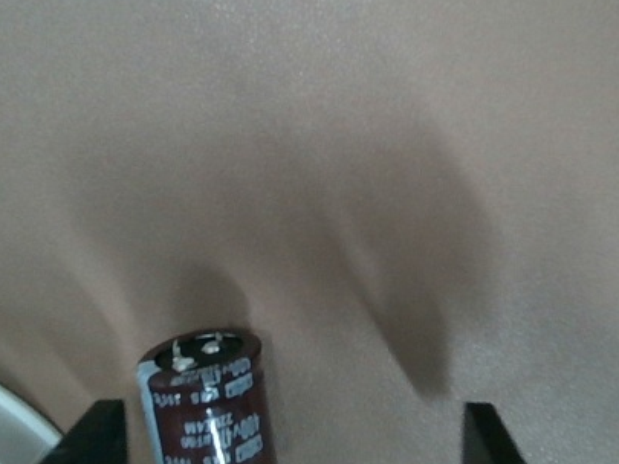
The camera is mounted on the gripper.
Checking: how far is the electrolytic capacitor at pixel (214, 437) from the spot at (517, 168) (metres)?
0.10 meters

Give me the range from the camera to the spot at (159, 457). Measure in metres.
0.14 meters

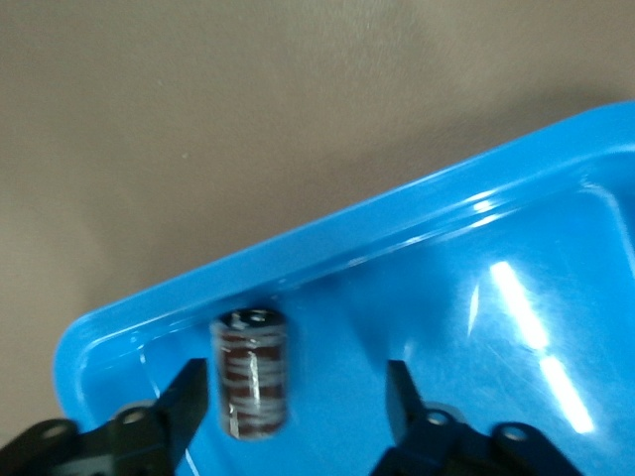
Checking: how far is the spot at (121, 394) from the tray floor at pixel (475, 337) (metres)?
0.16 meters

Give me the range from the camera to the dark striped electrolytic capacitor at pixel (253, 372). Measure in metres.
0.15 meters

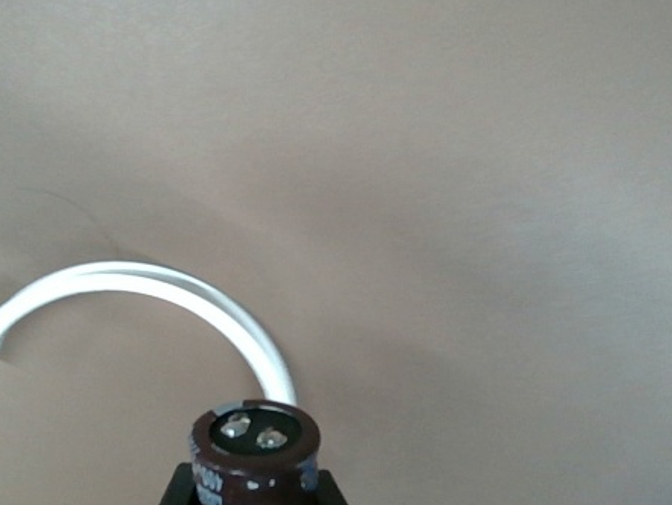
Checking: how far is the spot at (40, 493) from the clip at pixel (114, 279) (metres)?
0.14 meters

Give me the range from the camera to the spot at (266, 66). Measure in metres.
0.25 meters

